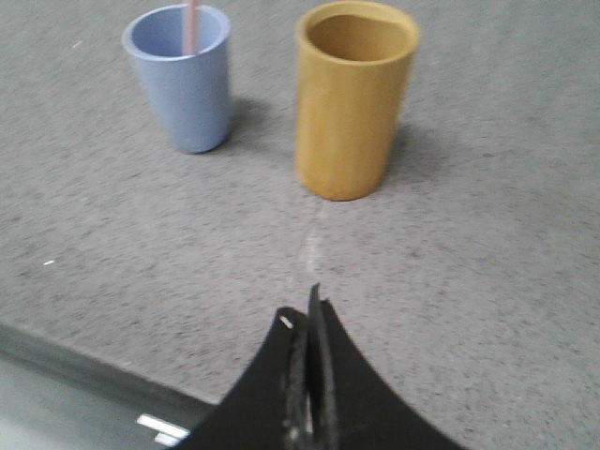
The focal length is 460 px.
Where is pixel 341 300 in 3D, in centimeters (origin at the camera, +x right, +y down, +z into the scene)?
(3.2, 6.2, 33.0)

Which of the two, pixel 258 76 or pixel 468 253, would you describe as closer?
pixel 468 253

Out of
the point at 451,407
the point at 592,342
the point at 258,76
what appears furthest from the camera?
the point at 258,76

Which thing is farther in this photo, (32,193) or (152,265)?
(32,193)

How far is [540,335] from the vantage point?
31.3 cm

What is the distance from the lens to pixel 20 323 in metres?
0.322

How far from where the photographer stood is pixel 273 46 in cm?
53.6

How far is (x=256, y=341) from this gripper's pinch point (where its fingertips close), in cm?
20.5

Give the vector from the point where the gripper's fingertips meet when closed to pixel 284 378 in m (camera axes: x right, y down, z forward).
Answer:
(-0.005, -0.004, -0.036)

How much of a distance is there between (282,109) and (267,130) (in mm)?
35

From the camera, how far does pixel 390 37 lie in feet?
1.103

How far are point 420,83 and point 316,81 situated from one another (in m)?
0.221

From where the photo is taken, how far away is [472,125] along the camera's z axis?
1.467ft

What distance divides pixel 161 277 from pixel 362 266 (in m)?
0.150

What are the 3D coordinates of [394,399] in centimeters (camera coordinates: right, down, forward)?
(1.5, 2.9, 7.3)

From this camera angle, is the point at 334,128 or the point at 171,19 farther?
the point at 171,19

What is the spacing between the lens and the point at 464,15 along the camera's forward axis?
57.3 cm

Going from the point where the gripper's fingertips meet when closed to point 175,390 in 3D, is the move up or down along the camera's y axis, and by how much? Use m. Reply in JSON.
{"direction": "down", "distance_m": 0.080}

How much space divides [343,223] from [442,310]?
0.331 ft

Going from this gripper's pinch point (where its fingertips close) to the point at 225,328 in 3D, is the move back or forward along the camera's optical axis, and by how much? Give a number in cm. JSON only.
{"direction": "forward", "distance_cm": 20.1}

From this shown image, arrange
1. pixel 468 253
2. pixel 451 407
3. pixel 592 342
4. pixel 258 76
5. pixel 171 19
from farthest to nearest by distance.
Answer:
pixel 258 76
pixel 171 19
pixel 468 253
pixel 592 342
pixel 451 407

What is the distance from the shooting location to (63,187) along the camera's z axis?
0.403 metres

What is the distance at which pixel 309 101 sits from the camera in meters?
0.326

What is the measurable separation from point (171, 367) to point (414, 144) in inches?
11.16

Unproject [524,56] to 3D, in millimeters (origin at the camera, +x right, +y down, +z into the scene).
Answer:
(252, -175, 517)

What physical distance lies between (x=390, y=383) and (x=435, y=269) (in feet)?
0.312

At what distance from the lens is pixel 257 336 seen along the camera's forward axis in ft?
1.031
